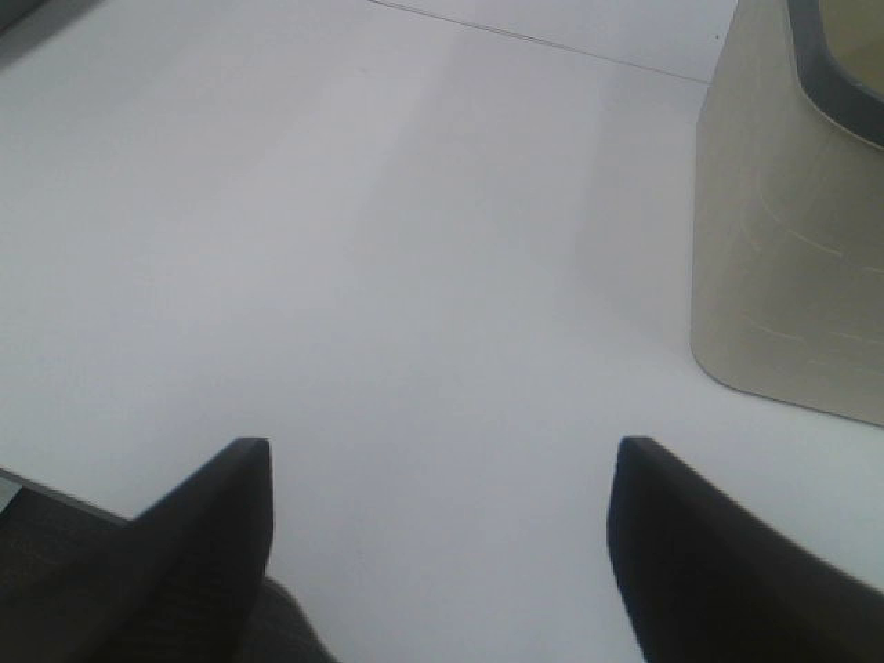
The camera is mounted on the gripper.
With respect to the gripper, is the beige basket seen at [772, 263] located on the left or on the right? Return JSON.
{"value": "right"}

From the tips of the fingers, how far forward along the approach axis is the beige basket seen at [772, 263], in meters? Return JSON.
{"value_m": 0.235}

